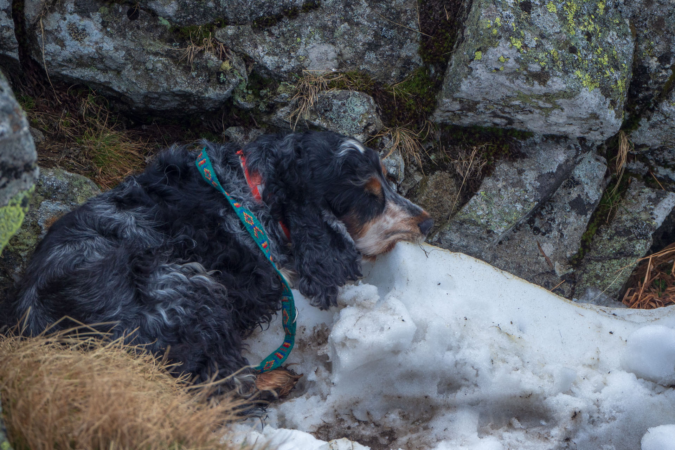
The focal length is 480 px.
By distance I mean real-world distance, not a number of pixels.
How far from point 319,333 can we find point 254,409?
2.44 ft

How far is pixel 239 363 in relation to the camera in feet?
10.8

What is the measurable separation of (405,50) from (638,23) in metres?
2.19

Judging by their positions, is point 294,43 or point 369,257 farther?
point 294,43

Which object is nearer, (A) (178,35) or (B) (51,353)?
(B) (51,353)

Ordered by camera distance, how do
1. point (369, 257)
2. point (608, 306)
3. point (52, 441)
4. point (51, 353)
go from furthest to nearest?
point (608, 306), point (369, 257), point (51, 353), point (52, 441)

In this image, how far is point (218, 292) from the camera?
124 inches

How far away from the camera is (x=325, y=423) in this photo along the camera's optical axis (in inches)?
126

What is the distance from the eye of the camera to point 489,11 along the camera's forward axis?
4.25 m

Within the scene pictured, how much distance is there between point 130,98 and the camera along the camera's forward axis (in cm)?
453

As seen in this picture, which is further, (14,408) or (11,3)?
(11,3)

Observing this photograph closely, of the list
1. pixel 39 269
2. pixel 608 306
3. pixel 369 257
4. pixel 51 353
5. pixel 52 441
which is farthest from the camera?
pixel 608 306

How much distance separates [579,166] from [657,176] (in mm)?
765

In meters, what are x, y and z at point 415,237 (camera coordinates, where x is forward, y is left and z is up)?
(3.72, -0.60, -0.10)

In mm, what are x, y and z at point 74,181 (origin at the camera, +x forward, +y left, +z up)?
(4141, 2251, 375)

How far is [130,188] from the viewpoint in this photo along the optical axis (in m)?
3.26

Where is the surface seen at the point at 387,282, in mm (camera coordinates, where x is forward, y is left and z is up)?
(3730, -387, -444)

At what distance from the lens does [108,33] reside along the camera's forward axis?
430 cm

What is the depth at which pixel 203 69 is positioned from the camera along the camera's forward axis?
445 cm

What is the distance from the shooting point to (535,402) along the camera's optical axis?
3.15 m

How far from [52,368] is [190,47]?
3.28 meters

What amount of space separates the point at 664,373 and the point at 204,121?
14.1 ft

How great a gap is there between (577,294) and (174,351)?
148 inches
